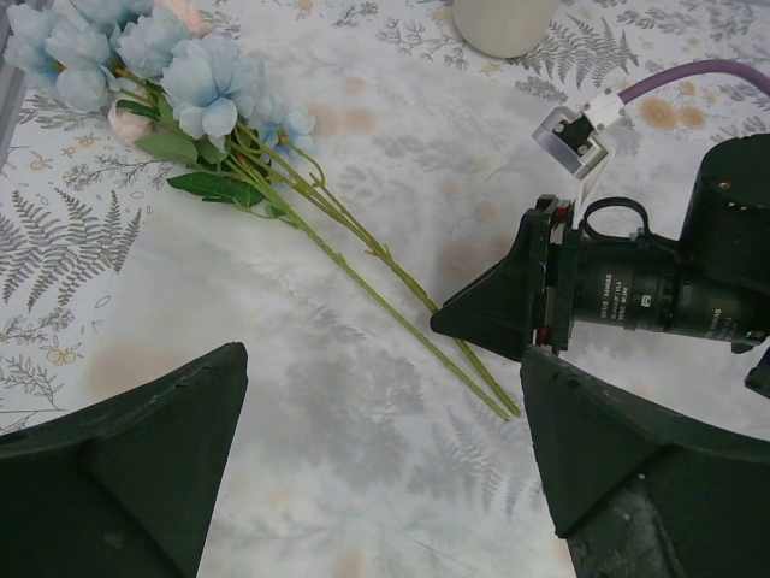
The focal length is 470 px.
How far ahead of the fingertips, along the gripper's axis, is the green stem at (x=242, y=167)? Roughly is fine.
approximately 23 centimeters
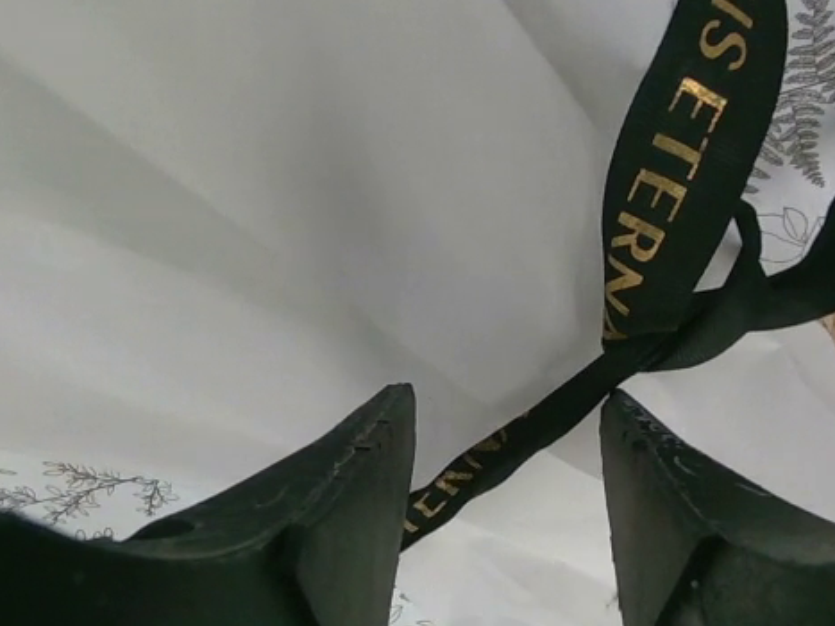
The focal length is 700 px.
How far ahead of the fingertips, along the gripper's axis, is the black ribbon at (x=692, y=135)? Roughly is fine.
approximately 2 centimeters
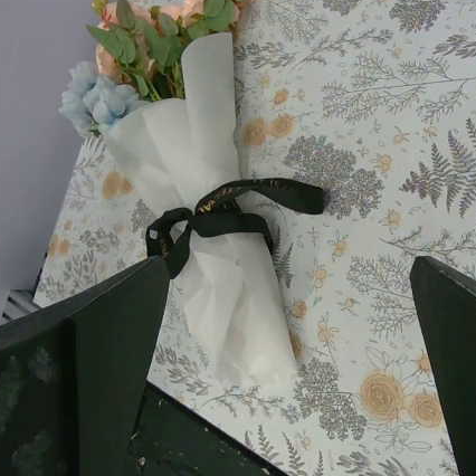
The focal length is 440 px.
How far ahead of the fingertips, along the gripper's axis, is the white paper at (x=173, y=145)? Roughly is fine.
approximately 30 centimeters
